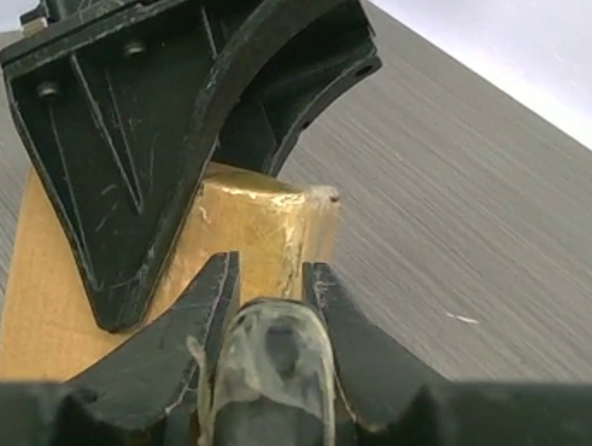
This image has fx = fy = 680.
The surface at [408, 89] is how far from the camera (cm)? Just the number. 68.8
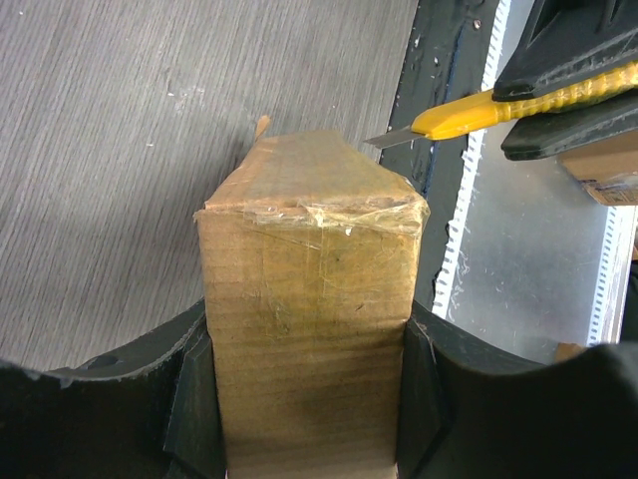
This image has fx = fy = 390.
The surface at [281, 90] is how far from the camera (cm)? Just the number. 28.3
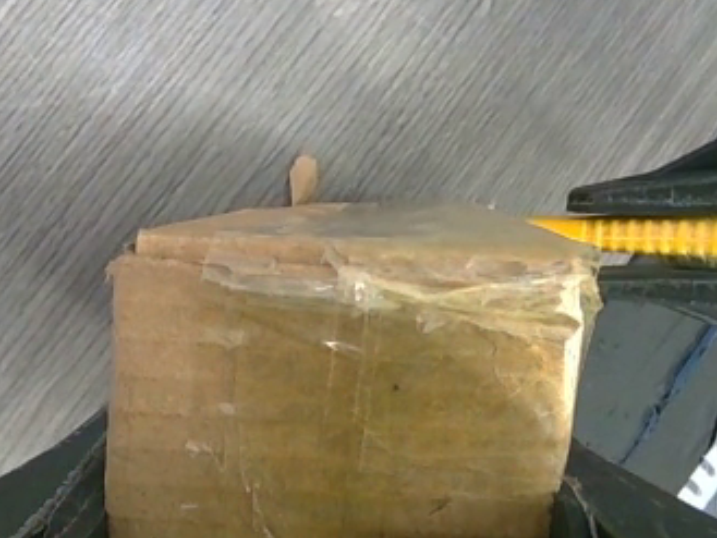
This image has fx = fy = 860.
The surface at [144, 380] is how far from the camera (cm)? Just the number. 9.4
